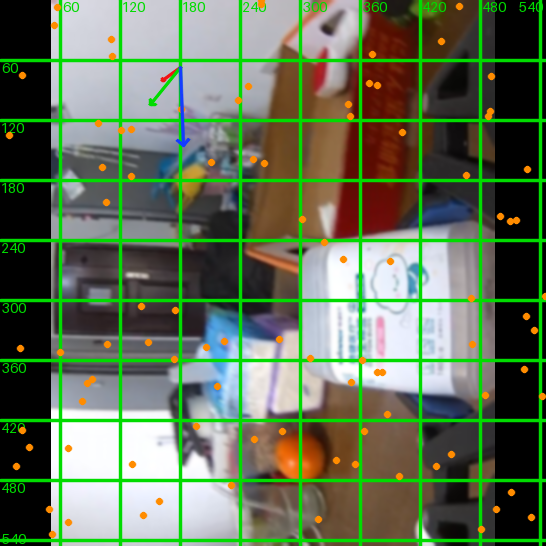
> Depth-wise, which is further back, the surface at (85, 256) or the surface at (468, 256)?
I'd go with the surface at (85, 256).
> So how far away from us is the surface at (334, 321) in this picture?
0.138 metres.
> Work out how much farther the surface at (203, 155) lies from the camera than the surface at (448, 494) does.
Just about 2.056 metres.
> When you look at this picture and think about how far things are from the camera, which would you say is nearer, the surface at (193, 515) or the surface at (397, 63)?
The nearer one is the surface at (397, 63).
